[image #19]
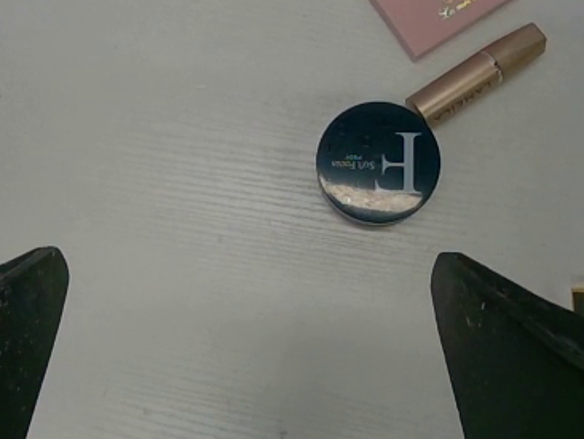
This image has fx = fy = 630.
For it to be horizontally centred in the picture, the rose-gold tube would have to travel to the left.
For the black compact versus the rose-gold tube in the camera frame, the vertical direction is down.
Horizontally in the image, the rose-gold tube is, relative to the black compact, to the right.
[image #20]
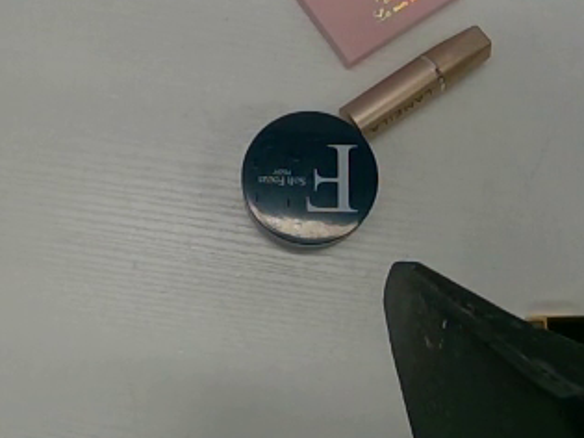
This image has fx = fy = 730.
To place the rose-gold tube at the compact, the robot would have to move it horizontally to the left in the image.
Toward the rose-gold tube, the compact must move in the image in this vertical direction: up.
